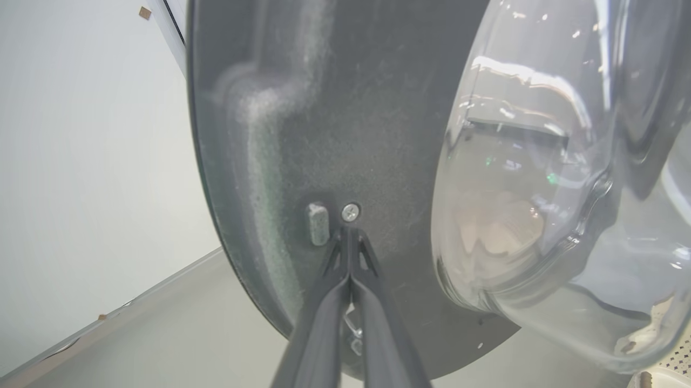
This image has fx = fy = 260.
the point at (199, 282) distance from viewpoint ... 671mm
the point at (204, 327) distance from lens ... 576mm
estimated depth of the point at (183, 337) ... 564mm
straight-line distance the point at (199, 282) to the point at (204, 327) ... 137mm
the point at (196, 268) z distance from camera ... 697mm
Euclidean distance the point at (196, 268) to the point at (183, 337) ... 186mm
